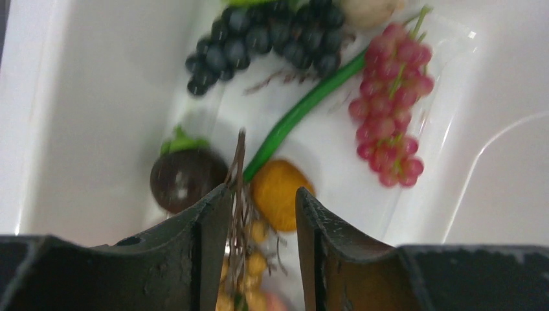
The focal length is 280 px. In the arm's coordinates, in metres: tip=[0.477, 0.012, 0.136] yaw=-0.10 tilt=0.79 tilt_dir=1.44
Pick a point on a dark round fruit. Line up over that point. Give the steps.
Dark round fruit: pixel (189, 171)
Where the gripper would land: (264, 167)
Error right in the picture ~ -0.058 m
Error up in the picture ~ 0.000 m
Picture right, in the arm's axes = (cos(yaw), sin(yaw)) = (cos(-0.10), sin(-0.10)) = (0.995, -0.100)
Picture up, in the arm's axes = (-sin(yaw), cos(yaw)) = (0.100, 0.995)
Move = error right * picture right + error up * picture up = -0.058 * (0.995, -0.100) + 0.000 * (0.100, 0.995) = (-0.058, 0.006) m
Target = tip + move = (0.477, 0.012) + (-0.058, 0.006) = (0.419, 0.018) m
Length of the move = sqrt((-0.058)**2 + 0.006**2) = 0.058 m
Lined up before the move (within 0.02 m)? 0.058 >= 0.02, so no
